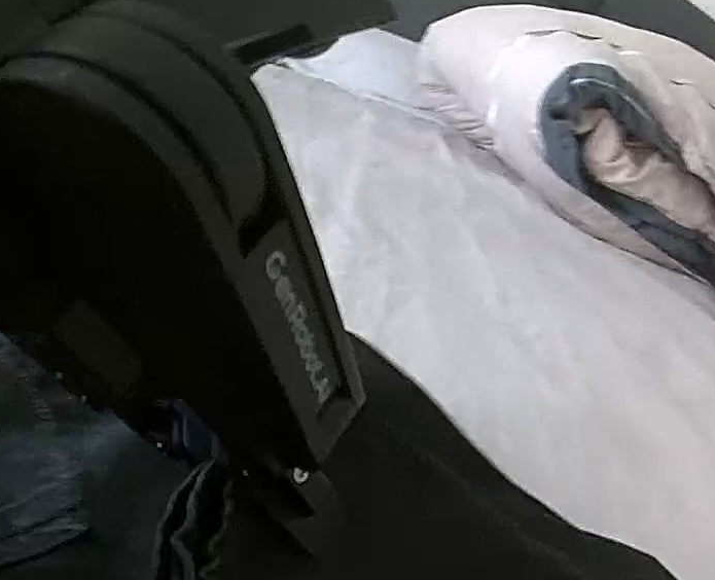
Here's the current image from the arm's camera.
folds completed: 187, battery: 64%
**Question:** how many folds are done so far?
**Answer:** 187 folds have been completed.

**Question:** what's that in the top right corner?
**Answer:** It looks like a rolled-up piece of bedding or padded fabric, pale pinkish-white outside with a blue-grey layer showing inside.

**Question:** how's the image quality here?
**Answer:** Soft and grainy, with dark shadows on the left.

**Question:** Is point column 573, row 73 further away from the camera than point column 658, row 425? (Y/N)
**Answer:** Y

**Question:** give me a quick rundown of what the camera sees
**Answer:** A black device with light lettering on its side fills much of the left. Next to it is a pale, slightly wrinkled cloth surface with a rolled bundle of fabric at its far end. Dark material runs along the bottom, with some dark bluish fabric at the lower left.

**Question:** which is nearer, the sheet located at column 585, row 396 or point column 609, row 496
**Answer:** The nearer one is point column 609, row 496.

